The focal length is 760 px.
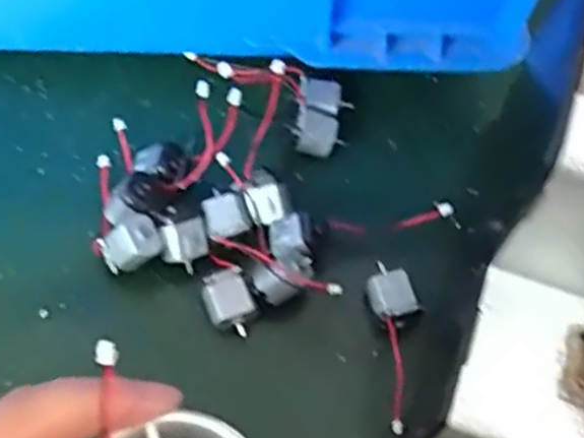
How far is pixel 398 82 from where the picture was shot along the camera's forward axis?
1.170 ft

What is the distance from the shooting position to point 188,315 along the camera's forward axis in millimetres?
336

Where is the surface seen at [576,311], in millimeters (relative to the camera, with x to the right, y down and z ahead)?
(91, 29, 241)

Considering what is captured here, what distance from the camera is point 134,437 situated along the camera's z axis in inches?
8.35

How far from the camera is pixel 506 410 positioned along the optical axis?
0.228m

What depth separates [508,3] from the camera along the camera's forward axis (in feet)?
1.055

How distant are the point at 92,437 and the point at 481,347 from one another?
0.119 metres

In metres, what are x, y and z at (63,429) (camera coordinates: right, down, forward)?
(-0.061, 0.056, 0.203)

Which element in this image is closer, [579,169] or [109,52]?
[579,169]

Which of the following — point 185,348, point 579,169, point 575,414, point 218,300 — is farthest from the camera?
point 185,348

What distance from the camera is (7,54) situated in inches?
13.85

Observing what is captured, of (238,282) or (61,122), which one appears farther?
(61,122)

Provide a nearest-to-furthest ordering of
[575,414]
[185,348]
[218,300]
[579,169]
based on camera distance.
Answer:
1. [579,169]
2. [575,414]
3. [218,300]
4. [185,348]

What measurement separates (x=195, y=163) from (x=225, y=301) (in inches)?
2.39

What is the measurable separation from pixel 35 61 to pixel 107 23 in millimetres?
44

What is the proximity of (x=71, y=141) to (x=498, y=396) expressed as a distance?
22.4cm

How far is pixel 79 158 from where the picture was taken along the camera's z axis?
350 millimetres

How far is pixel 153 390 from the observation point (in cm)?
21.5

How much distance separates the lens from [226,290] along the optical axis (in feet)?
1.008

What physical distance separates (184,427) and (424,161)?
189 millimetres

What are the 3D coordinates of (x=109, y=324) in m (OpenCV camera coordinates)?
(-0.079, 0.045, 0.326)
